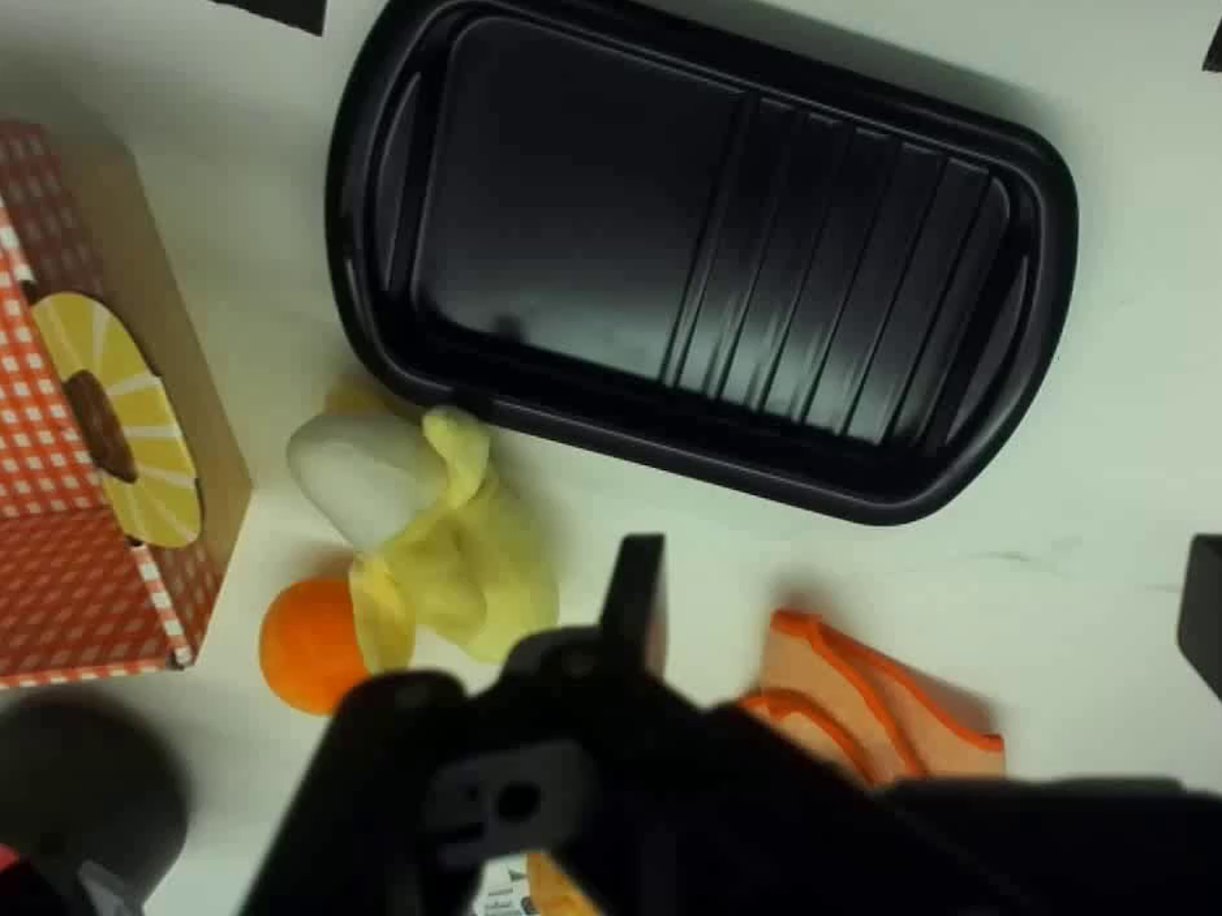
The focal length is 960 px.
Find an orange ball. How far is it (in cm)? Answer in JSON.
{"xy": [306, 649], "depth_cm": 38.4}
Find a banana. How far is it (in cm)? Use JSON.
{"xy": [468, 572], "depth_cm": 35.0}
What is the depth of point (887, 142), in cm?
33.2
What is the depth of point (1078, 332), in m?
0.366
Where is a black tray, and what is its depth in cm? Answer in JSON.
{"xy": [572, 200], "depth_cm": 34.3}
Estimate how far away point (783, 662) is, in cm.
41.6
